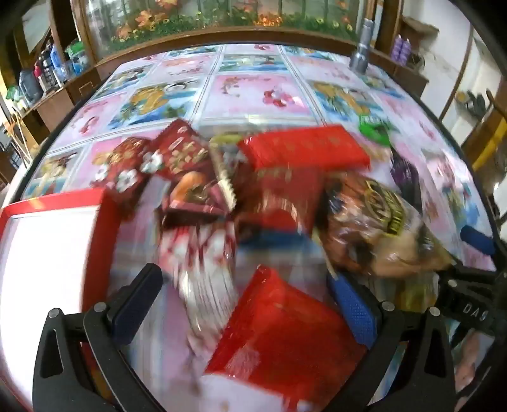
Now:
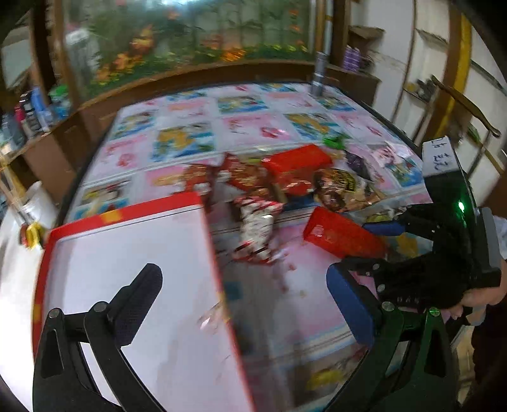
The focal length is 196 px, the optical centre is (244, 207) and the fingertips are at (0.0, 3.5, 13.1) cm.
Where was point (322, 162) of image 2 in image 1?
[350, 160]
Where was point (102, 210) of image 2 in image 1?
[44, 190]
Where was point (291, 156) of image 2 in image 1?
[295, 140]
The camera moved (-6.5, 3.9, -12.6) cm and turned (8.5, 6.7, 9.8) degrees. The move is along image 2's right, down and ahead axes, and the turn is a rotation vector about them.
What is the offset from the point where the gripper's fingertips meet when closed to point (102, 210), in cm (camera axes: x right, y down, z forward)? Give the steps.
Same point in image 1: (44, 190)
Lens distortion: too large to triangulate
Estimated depth ≈ 24.6 cm
Right of the camera ≈ -21.9 cm
Down from the camera ≈ 0.5 cm
From the fingertips = (right, down, depth) − fingertips = (-21.9, 0.5, 24.6) − (0.0, 3.5, 13.1) = (-21.9, -3.0, 11.5) cm
Between the fingers? no
